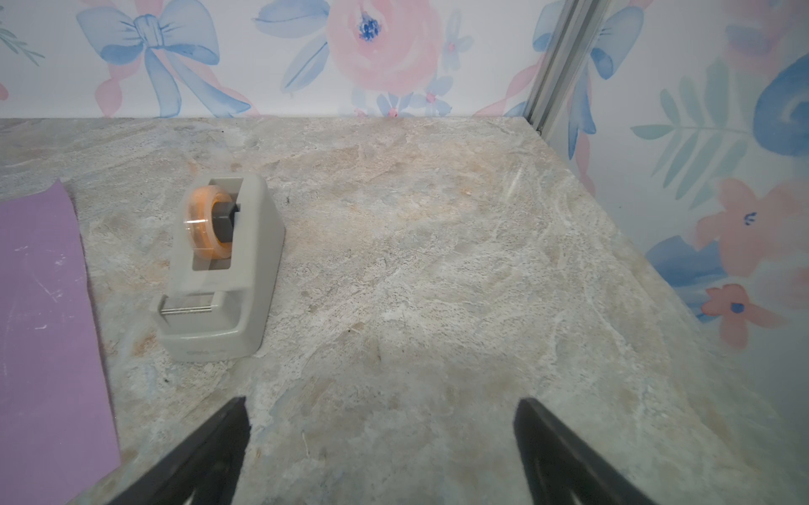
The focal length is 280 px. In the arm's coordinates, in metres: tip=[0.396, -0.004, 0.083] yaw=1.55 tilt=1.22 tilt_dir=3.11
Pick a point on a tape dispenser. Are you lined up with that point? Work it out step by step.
Tape dispenser: pixel (209, 316)
Going straight down, the gripper lands at: (374, 458)
Error right in the image ≈ -0.089 m
Error up in the image ≈ 0.052 m
Image right, in the arm's axes = (cos(yaw), sin(yaw)) = (cos(1.55), sin(1.55)) = (0.021, 1.000)
Image up, in the arm's axes = (-sin(yaw), cos(yaw)) = (-1.000, 0.021)
Move = error right × image right + error up × image up = -0.089 × (0.021, 1.000) + 0.052 × (-1.000, 0.021) = (-0.054, -0.088) m
Target = tip + move = (0.396, -0.004) + (-0.054, -0.088) = (0.342, -0.092) m
Length of the move = √((-0.054)² + (-0.088)²) = 0.103 m
Lined up (within 0.02 m)? 0.103 ≥ 0.02, so no
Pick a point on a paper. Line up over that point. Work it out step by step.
Paper: pixel (57, 428)
Going straight down, the gripper lands at: (374, 458)
Error right in the image ≈ -0.167 m
Error up in the image ≈ 0.011 m
Image right, in the arm's axes = (cos(yaw), sin(yaw)) = (cos(1.55), sin(1.55)) = (0.021, 1.000)
Image up, in the arm's axes = (-sin(yaw), cos(yaw)) = (-1.000, 0.021)
Move = error right × image right + error up × image up = -0.167 × (0.021, 1.000) + 0.011 × (-1.000, 0.021) = (-0.015, -0.167) m
Target = tip + move = (0.396, -0.004) + (-0.015, -0.167) = (0.381, -0.171) m
Length of the move = √((-0.015)² + (-0.167)²) = 0.168 m
Already lined up (within 0.02 m)? 0.168 ≥ 0.02, so no
